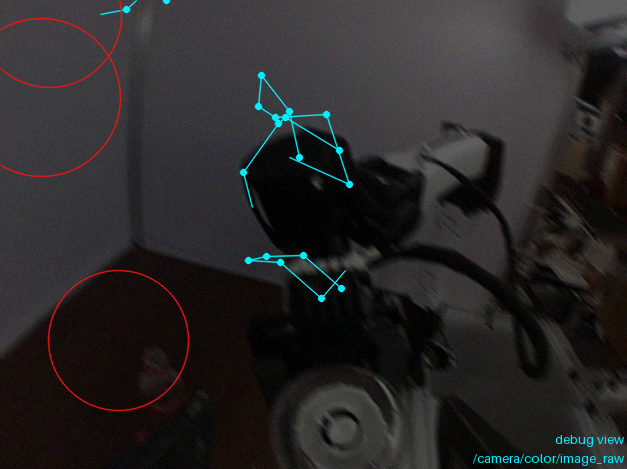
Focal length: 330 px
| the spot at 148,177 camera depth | 0.802 m |
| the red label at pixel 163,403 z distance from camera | 0.350 m |
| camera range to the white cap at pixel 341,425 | 0.096 m |
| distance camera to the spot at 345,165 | 0.228 m |
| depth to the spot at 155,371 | 0.340 m |
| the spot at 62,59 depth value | 0.435 m |
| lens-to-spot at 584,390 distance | 0.575 m |
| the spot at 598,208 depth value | 0.628 m |
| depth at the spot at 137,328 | 0.565 m |
